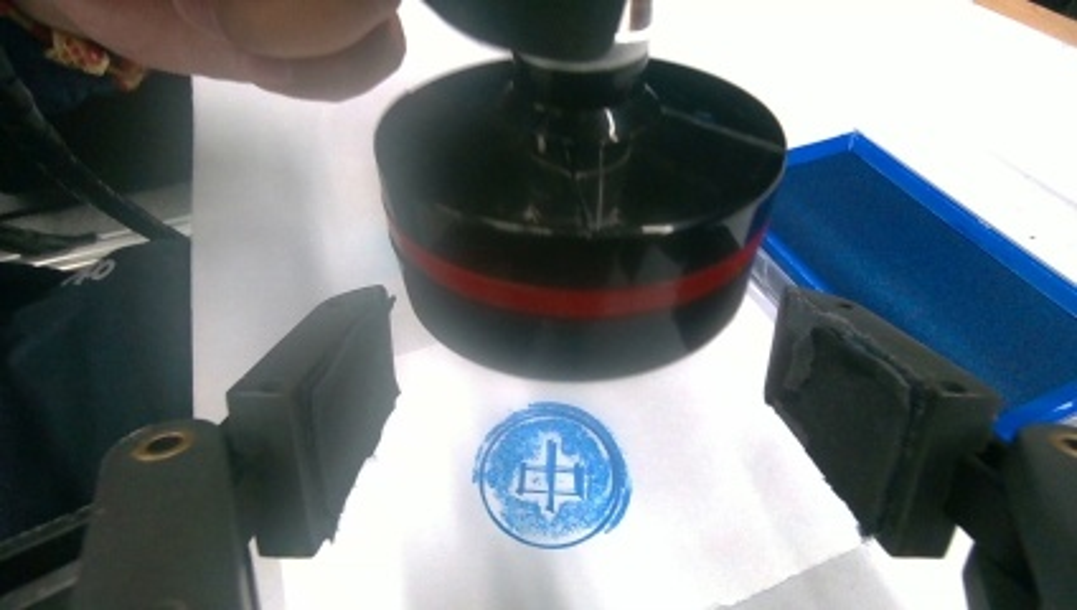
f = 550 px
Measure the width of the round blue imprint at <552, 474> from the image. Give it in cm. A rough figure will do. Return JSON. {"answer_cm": 4}
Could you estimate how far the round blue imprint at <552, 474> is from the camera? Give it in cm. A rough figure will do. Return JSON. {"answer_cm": 16}
